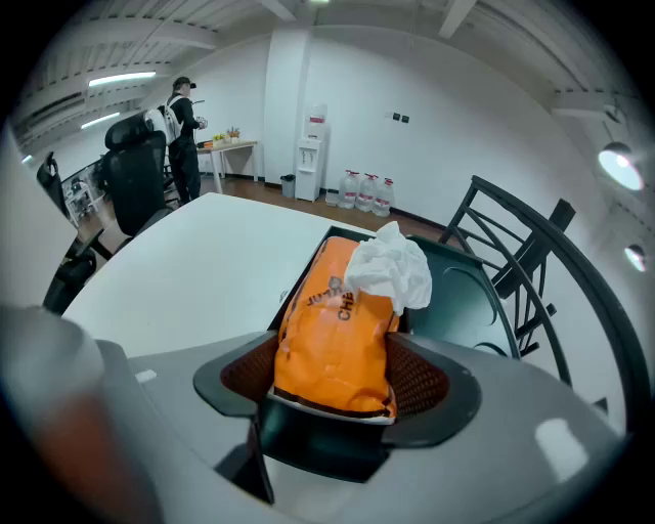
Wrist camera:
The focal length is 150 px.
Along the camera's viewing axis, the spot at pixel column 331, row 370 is 91mm out.
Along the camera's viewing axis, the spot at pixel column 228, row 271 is 206mm out.
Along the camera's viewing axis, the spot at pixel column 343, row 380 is 88mm out.
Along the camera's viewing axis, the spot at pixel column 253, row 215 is 326mm out.
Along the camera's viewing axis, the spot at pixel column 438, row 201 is 2005mm out.
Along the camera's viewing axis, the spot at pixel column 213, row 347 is 69mm out.
